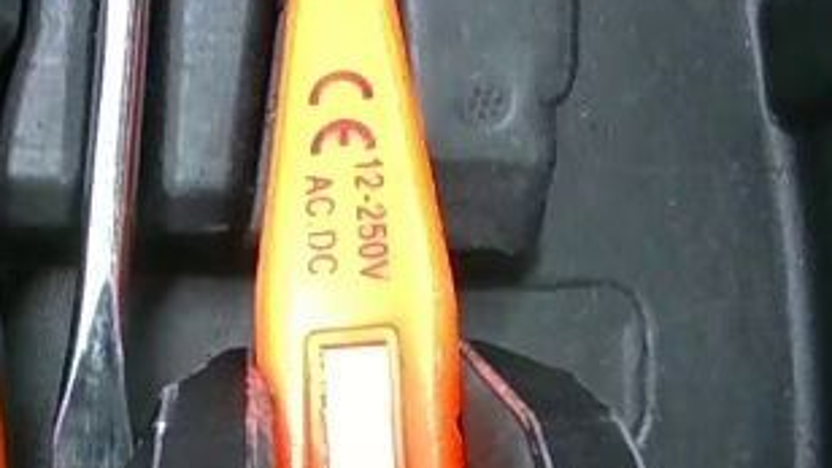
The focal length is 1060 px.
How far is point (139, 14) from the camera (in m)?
0.10
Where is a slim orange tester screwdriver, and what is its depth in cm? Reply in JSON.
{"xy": [349, 182], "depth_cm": 9.4}
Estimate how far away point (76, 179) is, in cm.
10.1
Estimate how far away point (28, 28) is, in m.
0.10
